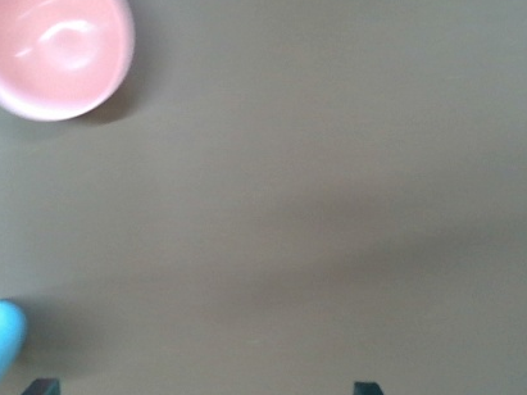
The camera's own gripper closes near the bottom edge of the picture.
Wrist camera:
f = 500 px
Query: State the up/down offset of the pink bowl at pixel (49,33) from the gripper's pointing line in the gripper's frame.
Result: up by 19.1 cm
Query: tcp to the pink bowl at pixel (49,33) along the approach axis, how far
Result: 32.1 cm
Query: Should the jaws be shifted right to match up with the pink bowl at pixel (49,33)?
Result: no
